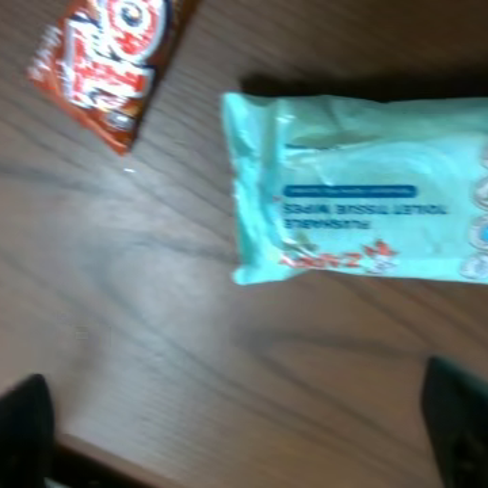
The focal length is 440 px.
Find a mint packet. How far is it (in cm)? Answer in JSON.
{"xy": [399, 189], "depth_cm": 16.3}
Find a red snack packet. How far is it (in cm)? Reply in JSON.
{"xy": [103, 53], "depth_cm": 16.4}
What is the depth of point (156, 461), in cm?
29.5
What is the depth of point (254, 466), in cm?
28.4
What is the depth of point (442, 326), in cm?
22.0
